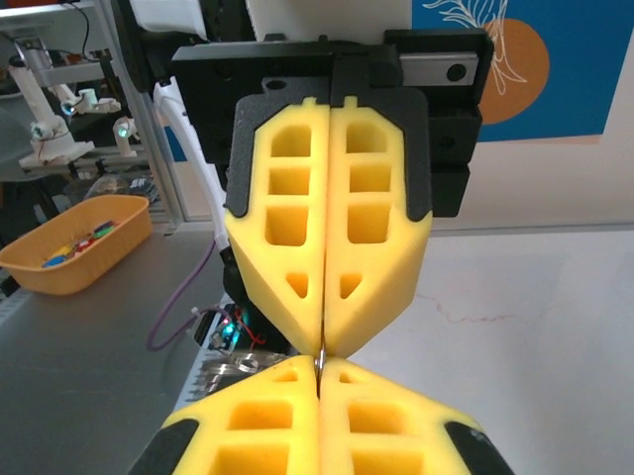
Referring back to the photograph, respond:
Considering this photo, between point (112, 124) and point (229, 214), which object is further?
point (112, 124)

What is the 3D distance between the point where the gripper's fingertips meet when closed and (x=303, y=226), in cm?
3.7

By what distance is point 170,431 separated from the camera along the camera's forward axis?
0.200 ft

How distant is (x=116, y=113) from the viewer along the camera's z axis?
1112 mm

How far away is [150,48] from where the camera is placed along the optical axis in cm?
40.0

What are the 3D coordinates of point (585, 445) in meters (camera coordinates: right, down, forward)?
(0.249, 0.192, 0.355)

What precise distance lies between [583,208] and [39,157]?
139.2 centimetres

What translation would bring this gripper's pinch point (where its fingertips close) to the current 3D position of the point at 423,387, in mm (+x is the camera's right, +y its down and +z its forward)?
(118, 132, 333)

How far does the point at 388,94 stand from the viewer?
0.103 metres

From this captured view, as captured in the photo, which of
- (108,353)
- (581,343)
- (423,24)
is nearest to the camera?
(581,343)

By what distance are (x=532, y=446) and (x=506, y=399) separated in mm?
50

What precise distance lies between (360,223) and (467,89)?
0.072 meters

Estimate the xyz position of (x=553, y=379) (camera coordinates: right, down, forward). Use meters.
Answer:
(0.257, 0.153, 0.416)

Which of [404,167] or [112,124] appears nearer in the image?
[404,167]

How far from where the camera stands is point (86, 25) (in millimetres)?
727

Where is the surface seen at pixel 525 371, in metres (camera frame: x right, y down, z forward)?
(0.233, 0.149, 0.428)

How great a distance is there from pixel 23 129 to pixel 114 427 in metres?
1.954

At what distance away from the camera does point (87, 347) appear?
525mm

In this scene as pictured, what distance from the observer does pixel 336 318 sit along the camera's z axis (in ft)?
0.270

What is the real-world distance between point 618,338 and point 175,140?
743 millimetres

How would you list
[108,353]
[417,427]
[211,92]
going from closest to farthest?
1. [417,427]
2. [211,92]
3. [108,353]

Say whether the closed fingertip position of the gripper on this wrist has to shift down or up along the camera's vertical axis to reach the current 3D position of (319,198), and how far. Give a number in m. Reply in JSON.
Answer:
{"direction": "up", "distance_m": 0.043}

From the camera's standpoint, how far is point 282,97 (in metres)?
0.107

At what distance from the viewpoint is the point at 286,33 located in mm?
134

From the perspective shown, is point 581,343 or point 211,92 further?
point 581,343

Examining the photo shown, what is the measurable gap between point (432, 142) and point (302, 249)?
75 millimetres

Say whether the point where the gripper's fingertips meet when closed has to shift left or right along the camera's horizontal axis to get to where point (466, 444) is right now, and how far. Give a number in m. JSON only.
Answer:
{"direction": "right", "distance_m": 0.021}
